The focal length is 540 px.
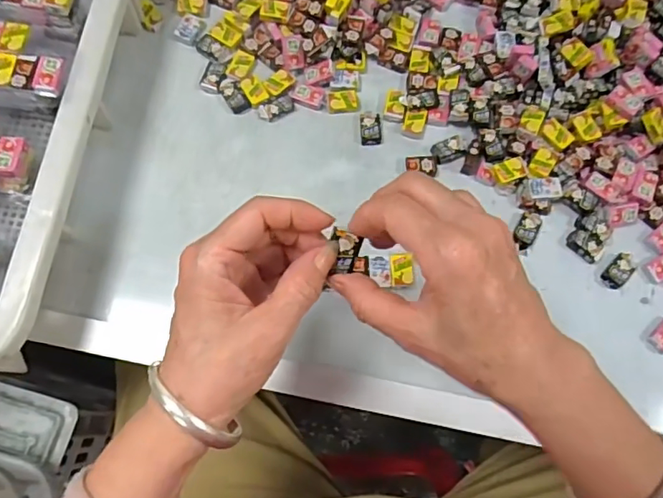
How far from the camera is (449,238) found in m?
0.24

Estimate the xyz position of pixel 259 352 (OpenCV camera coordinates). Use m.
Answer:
(-0.034, 0.049, 0.253)

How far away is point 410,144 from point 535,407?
26.8 centimetres

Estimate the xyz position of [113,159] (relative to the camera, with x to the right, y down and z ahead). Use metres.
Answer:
(-0.180, -0.074, 0.448)

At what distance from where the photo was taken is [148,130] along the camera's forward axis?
1.503 feet

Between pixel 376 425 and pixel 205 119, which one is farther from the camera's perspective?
pixel 376 425

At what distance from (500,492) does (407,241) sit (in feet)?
1.14

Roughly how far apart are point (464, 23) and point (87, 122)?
0.33m

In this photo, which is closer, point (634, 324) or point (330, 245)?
point (330, 245)

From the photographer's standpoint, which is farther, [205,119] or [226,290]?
[205,119]

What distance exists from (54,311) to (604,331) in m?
0.42

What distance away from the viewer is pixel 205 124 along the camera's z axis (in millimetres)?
460

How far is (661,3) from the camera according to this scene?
0.46 m

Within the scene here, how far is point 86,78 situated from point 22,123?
3.04 inches

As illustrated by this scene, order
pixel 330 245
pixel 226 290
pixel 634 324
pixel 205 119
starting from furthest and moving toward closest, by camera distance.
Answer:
pixel 205 119 > pixel 634 324 > pixel 330 245 > pixel 226 290

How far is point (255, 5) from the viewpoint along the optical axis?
47.4 cm

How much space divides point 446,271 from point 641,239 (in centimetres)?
28.2

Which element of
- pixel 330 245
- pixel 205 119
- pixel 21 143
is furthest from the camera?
pixel 205 119

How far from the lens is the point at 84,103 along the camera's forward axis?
0.39 meters

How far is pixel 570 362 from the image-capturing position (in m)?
0.26

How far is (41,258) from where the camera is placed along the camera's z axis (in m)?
0.36

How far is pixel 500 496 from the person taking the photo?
0.48 meters

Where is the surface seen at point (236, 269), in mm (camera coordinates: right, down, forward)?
(-47, 10, 267)
